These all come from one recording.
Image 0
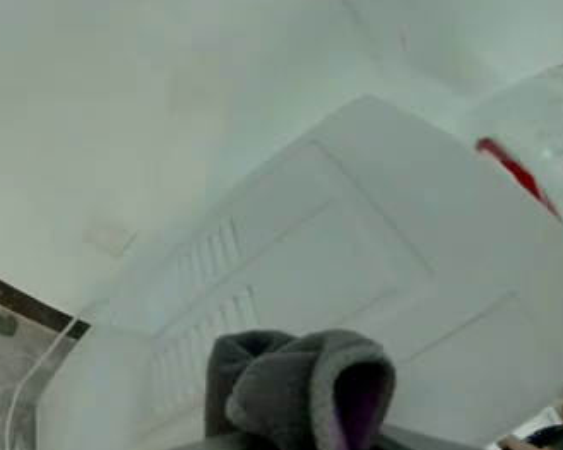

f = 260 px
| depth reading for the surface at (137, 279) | 50 cm |
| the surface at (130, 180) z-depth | 42 cm |
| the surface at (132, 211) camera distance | 44 cm |
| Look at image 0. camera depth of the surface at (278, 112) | 42 cm |
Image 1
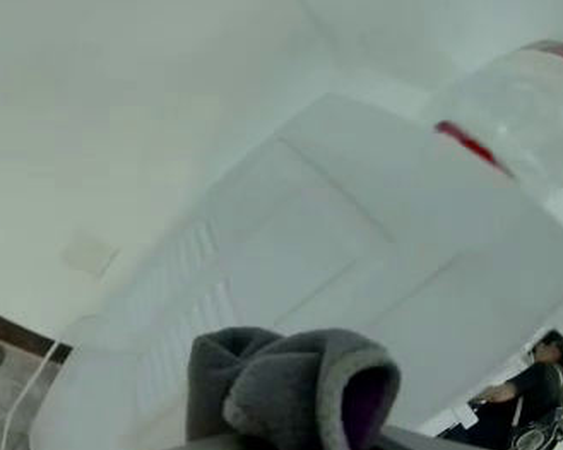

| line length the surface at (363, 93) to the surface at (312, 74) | 11 cm |
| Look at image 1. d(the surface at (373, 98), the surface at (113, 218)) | 51 cm |
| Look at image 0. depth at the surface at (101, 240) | 45 cm |
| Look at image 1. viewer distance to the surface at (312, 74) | 44 cm |
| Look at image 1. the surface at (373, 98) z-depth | 48 cm |
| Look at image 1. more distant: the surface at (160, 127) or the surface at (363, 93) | the surface at (363, 93) |
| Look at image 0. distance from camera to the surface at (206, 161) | 43 cm |
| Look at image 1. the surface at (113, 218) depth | 43 cm |
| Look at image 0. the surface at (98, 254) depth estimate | 46 cm |
